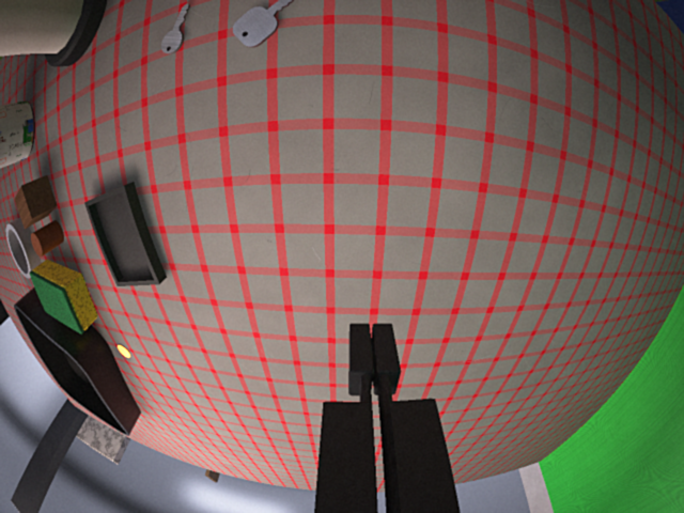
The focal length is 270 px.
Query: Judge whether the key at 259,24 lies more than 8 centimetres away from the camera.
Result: Yes
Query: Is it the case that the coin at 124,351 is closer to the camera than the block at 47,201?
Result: No
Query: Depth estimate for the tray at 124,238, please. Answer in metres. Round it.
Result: 0.19 metres
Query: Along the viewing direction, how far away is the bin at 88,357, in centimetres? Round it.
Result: 23 centimetres
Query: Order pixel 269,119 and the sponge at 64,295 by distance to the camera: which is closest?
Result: Pixel 269,119
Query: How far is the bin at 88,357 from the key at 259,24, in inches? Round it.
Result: 17 inches
